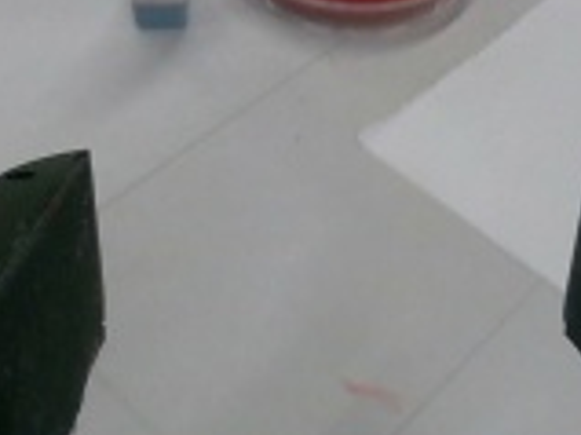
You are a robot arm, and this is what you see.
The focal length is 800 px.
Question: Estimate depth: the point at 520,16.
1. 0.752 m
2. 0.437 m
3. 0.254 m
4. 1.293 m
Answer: 3.

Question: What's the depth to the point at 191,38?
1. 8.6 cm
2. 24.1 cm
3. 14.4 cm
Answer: 2.

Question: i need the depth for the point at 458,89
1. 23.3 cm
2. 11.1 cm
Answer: 1.

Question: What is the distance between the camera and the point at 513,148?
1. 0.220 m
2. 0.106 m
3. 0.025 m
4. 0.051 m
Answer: 1.

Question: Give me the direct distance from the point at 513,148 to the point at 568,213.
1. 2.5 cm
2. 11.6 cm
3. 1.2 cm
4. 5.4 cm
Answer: 1.

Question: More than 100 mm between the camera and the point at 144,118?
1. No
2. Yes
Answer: 2.

